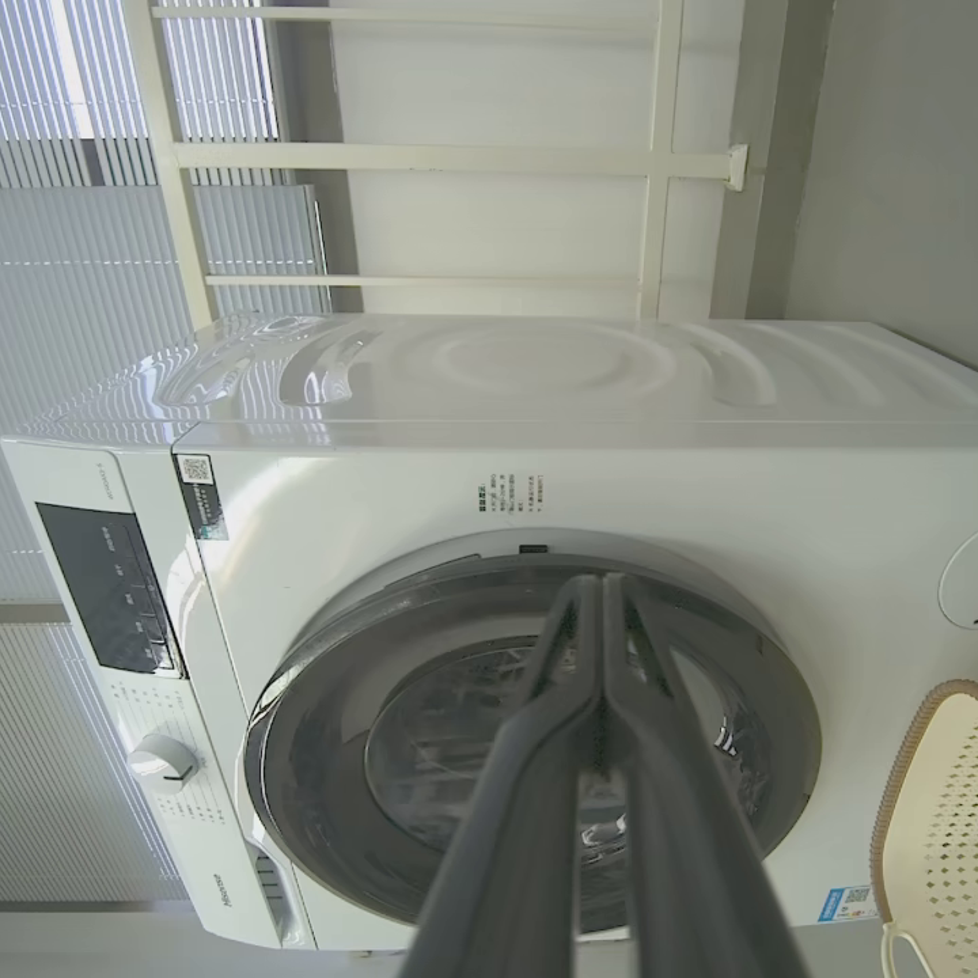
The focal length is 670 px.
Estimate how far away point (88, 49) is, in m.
1.016
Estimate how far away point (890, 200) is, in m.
0.804
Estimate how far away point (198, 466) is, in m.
0.410
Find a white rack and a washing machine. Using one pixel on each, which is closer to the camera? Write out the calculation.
White rack: pixel (656, 165), depth ≈ 102.9 cm
Washing machine: pixel (325, 497), depth ≈ 43.1 cm
Comparison: 43.1 < 102.9
Closer: washing machine
